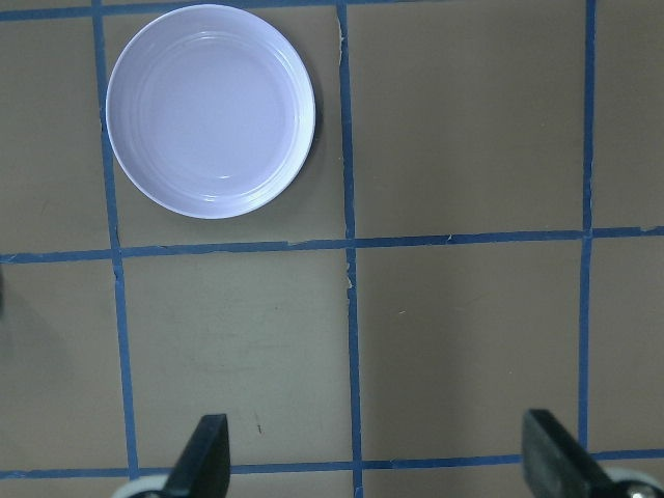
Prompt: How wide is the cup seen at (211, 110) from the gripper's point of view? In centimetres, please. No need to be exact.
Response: 20 cm

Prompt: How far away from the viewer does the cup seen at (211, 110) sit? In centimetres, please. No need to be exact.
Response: 48 cm

